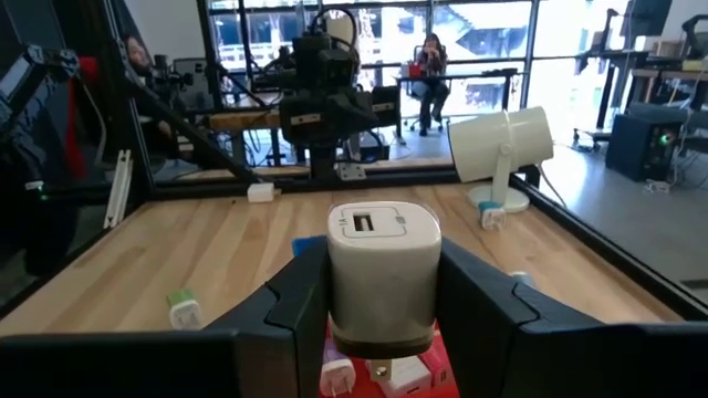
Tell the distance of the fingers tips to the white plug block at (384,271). 20 mm
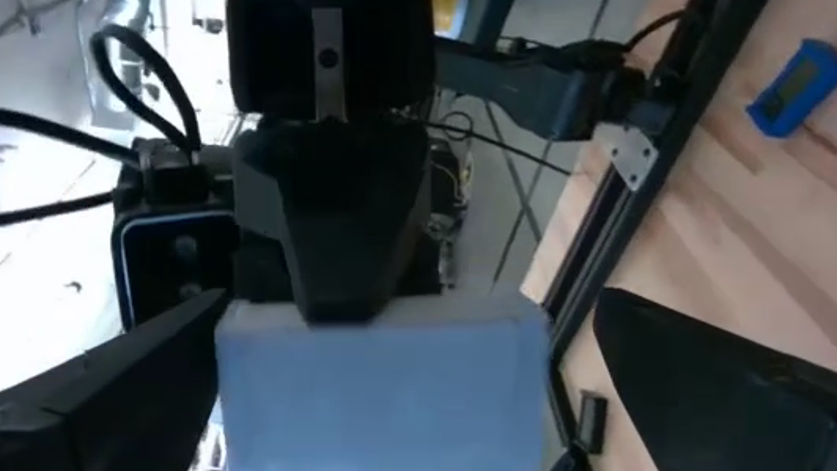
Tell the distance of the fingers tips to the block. 24 mm
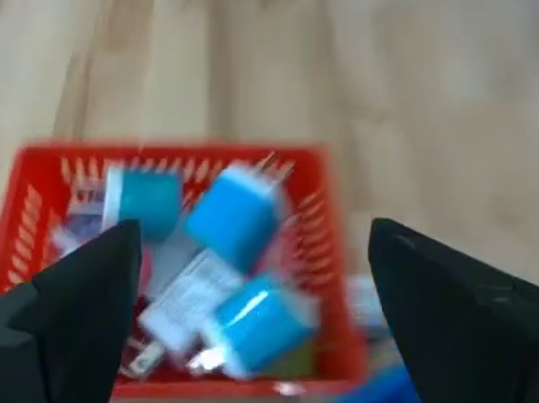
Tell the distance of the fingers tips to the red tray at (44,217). 149 mm
